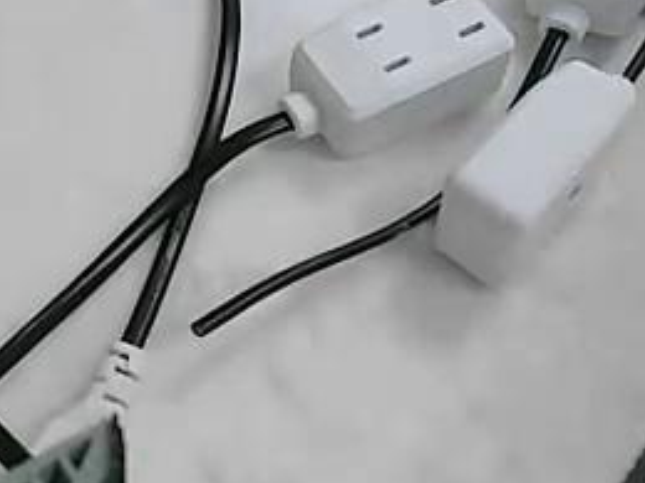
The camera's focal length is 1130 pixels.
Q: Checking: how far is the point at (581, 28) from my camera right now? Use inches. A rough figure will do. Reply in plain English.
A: Measured from the camera, the point at (581, 28) is 10 inches away.
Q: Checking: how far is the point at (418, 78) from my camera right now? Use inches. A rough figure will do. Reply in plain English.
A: Measured from the camera, the point at (418, 78) is 10 inches away.
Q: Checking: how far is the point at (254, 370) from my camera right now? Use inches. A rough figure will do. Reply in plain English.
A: Measured from the camera, the point at (254, 370) is 9 inches away.
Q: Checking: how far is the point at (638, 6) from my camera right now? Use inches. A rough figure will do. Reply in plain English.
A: Measured from the camera, the point at (638, 6) is 10 inches away.
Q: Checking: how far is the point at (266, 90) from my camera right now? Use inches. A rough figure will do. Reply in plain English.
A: Measured from the camera, the point at (266, 90) is 10 inches away.
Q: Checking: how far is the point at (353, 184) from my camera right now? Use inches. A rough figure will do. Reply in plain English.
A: Measured from the camera, the point at (353, 184) is 10 inches away.
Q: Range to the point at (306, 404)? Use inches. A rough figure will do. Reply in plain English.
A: The photo places the point at (306, 404) at a depth of 9 inches.
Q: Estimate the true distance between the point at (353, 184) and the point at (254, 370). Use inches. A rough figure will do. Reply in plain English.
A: The vector from the point at (353, 184) to the point at (254, 370) has a length of 2 inches.
